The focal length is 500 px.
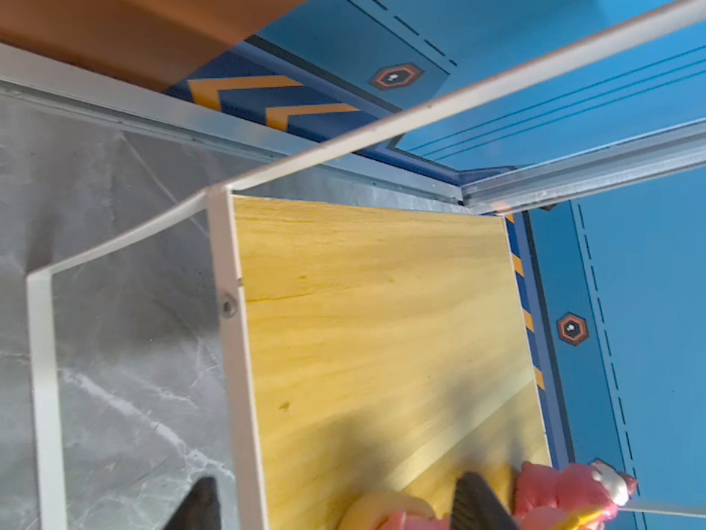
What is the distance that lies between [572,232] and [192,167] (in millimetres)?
619

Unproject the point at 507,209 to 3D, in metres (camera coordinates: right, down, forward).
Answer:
(0.252, -0.089, 0.829)

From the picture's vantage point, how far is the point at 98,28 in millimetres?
287

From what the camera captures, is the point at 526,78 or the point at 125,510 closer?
the point at 526,78

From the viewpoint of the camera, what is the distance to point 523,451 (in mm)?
358

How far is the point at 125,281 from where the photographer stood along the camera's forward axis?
1.008 ft

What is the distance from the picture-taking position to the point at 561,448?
2.608 ft

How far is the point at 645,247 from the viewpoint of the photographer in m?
0.73

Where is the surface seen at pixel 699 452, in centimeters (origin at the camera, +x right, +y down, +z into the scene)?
(45.8, 22.8, 70.2)

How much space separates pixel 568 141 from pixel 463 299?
18.08 inches

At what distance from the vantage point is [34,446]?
0.844 ft

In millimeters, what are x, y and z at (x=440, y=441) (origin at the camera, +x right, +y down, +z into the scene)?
(44, 82, 264)

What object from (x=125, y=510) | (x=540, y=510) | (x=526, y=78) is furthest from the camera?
(x=125, y=510)

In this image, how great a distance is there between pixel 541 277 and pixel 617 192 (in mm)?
162

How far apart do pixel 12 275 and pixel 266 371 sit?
0.559ft

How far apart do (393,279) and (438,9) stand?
18.5 cm

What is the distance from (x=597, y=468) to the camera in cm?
31.6

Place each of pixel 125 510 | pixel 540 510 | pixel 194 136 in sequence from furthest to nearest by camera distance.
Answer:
pixel 194 136 > pixel 125 510 > pixel 540 510

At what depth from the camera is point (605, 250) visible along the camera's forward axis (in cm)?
75.7

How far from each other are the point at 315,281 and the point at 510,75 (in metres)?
0.11

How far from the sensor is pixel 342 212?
223 millimetres

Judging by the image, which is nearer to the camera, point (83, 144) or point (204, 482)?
point (204, 482)

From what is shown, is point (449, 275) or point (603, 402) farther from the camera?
point (603, 402)
